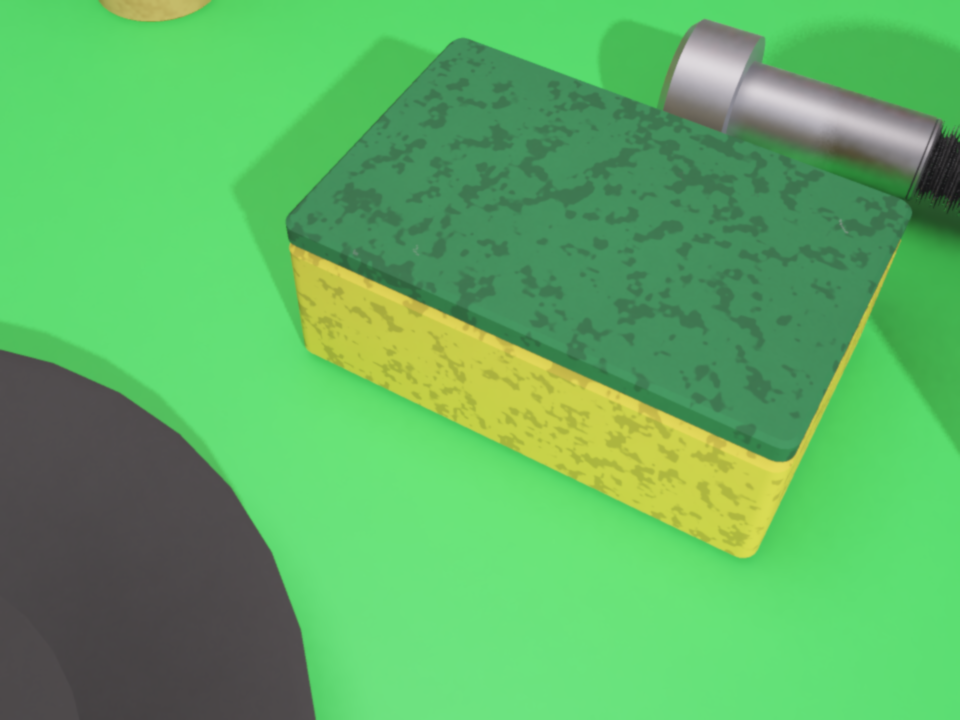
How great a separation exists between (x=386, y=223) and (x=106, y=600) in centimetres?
8.3

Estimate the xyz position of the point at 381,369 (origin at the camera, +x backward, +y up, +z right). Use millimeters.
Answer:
(-241, -2, -20)

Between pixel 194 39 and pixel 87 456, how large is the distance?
14.2cm

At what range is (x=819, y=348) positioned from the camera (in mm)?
206

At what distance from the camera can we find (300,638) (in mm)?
193

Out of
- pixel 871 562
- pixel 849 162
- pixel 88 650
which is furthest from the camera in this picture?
pixel 849 162

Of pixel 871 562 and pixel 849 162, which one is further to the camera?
pixel 849 162

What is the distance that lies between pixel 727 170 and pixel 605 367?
0.180 ft

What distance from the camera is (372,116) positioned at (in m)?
0.30

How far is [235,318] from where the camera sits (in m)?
0.26

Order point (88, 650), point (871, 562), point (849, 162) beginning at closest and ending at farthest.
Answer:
point (88, 650)
point (871, 562)
point (849, 162)

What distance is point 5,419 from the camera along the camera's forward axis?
223 millimetres

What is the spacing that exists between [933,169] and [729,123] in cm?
4.6

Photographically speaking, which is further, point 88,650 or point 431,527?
point 431,527

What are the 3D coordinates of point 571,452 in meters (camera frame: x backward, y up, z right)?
(-0.227, -0.017, 0.017)

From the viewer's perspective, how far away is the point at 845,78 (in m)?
0.31

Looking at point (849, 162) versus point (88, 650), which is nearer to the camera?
point (88, 650)

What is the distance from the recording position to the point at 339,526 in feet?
0.75

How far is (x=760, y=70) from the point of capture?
0.27 meters

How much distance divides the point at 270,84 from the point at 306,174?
35 millimetres

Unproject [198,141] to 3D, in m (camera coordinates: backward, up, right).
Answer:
(-0.293, 0.053, -0.069)

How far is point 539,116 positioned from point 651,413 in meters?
0.07

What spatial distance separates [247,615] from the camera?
197mm
